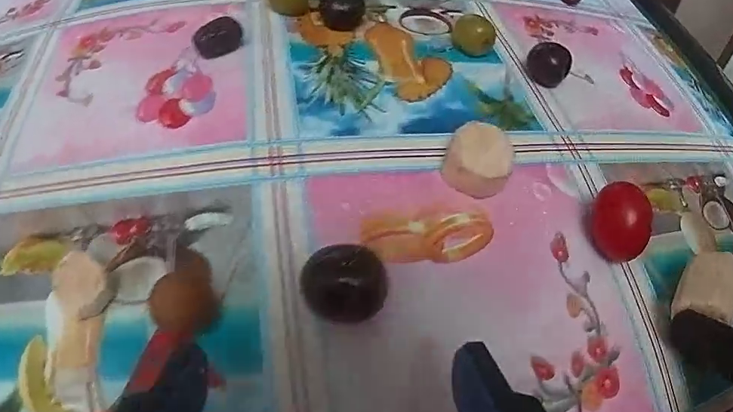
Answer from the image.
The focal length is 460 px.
- Tell me the width of the dark plum in the real world. Answer in centimeters. Return JSON.
- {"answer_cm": 2.8}
- Order the dark plum and the table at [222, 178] by distance to the camera: which is closest? Return JSON.
- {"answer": "dark plum"}
